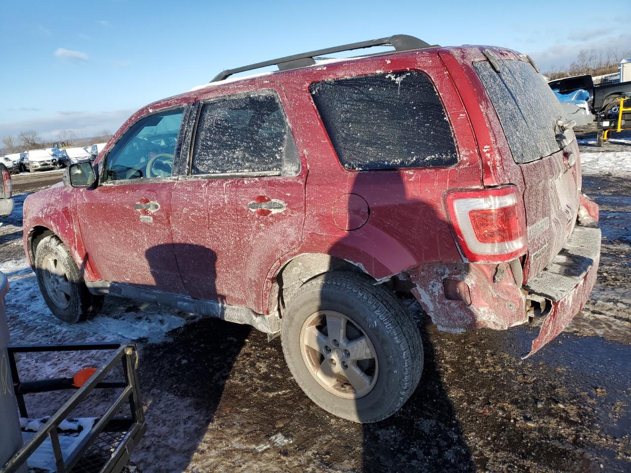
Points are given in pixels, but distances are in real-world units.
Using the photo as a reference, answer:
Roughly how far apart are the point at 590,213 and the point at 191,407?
3.17 meters

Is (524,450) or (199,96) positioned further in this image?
(199,96)

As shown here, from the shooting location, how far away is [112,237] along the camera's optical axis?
3666 mm

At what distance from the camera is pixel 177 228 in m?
3.19

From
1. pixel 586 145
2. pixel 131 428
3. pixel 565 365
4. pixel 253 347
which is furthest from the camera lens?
pixel 586 145

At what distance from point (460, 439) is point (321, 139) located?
1.82m

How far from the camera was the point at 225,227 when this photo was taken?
2.94 metres

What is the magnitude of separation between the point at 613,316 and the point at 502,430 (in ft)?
5.98

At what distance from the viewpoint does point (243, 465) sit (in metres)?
2.42

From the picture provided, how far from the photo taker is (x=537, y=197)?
2416 millimetres

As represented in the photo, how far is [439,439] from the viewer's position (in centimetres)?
250

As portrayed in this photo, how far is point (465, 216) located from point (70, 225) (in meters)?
3.36

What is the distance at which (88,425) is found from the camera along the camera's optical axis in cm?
246

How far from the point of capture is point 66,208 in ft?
13.1

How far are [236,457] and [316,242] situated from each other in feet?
4.09

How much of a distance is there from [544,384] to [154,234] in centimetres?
284

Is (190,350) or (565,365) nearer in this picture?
(565,365)

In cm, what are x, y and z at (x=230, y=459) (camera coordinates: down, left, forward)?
(120, 46, 248)

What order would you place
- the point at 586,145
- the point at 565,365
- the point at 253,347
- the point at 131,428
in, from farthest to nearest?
the point at 586,145
the point at 253,347
the point at 565,365
the point at 131,428

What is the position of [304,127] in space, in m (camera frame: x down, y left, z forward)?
(-0.63, 0.06, 2.65)

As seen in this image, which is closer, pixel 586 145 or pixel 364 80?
pixel 364 80

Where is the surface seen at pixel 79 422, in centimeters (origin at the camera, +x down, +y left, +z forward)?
(101, 128, 248)

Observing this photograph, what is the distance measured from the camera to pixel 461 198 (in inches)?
85.4
